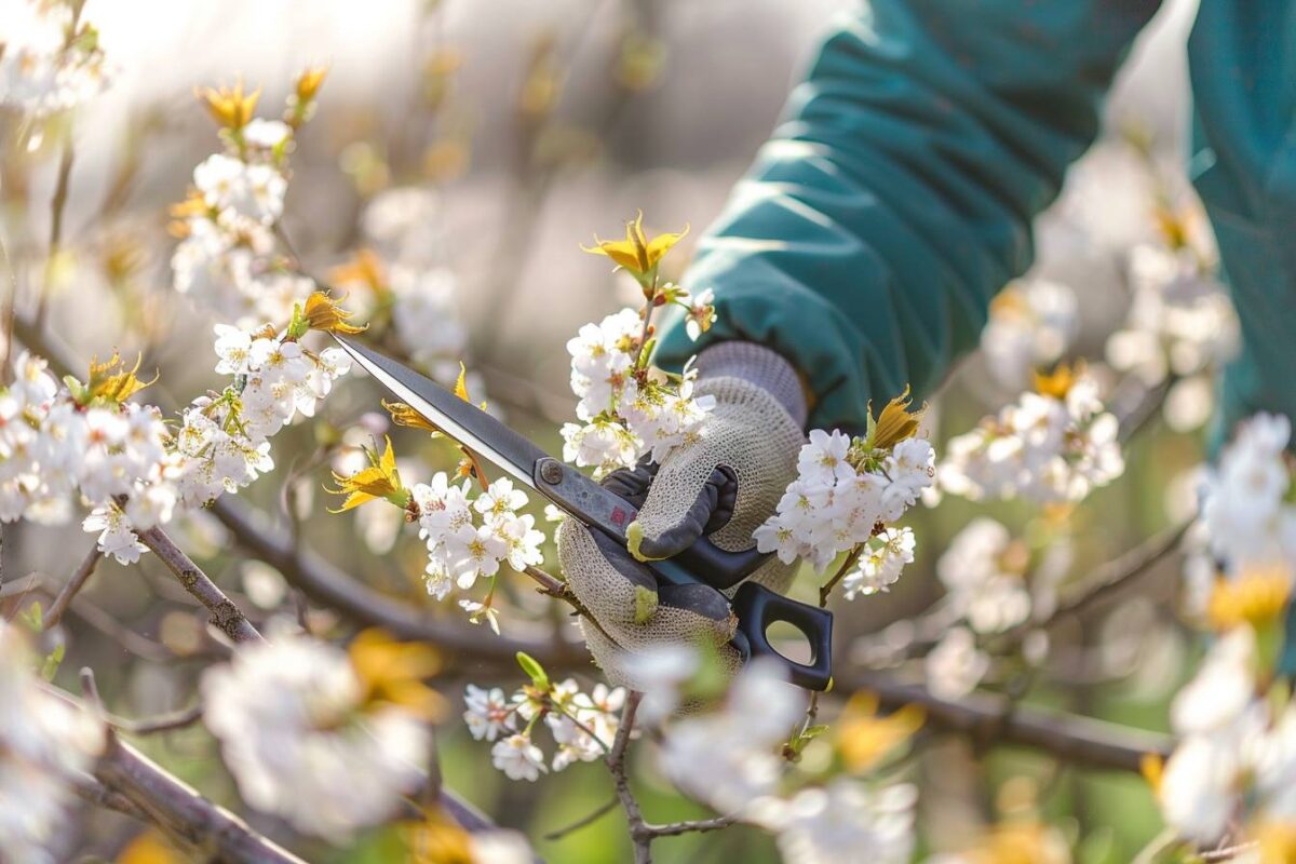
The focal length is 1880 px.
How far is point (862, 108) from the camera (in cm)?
93.2
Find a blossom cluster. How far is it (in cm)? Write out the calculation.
Location: (626, 372)
Endpoints: (616, 468), (642, 216)
Size in pixels = √((642 − 616)² + (468 − 216)²) = 253 px
Physical size ≈ 9.5 cm
Depth = focal length × physical size / size in pixels = 1880 × 9.5 / 253 = 70.6 cm
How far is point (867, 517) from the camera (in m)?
0.683
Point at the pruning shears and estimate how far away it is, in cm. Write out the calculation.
Location: (615, 517)
Endpoints: (335, 335), (828, 657)
Size in pixels = √((828 − 335)² + (657 − 335)²) = 589 px
Physical size ≈ 22.7 cm
Depth = focal length × physical size / size in pixels = 1880 × 22.7 / 589 = 72.5 cm
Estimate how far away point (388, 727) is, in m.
0.530
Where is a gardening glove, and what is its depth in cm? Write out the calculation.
Location: (692, 511)
Endpoints: (604, 671), (780, 358)
Size in pixels = √((780 − 604)² + (671 − 358)²) = 359 px
Physical size ≈ 14.1 cm
Depth = focal length × physical size / size in pixels = 1880 × 14.1 / 359 = 73.8 cm
